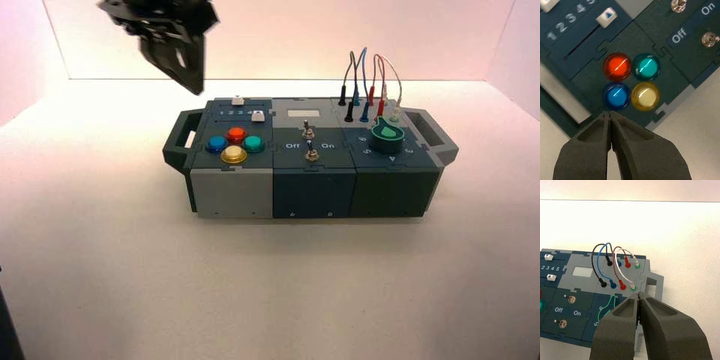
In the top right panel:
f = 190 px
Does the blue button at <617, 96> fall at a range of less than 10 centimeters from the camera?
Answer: No.
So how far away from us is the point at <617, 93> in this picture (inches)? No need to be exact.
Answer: About 8 inches.
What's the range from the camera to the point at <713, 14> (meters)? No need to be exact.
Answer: About 0.24 meters.
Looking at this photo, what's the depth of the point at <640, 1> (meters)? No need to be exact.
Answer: About 0.22 meters.
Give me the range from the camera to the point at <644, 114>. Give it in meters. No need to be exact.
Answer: About 0.23 meters.
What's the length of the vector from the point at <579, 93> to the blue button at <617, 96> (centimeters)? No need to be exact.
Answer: About 4 centimeters.
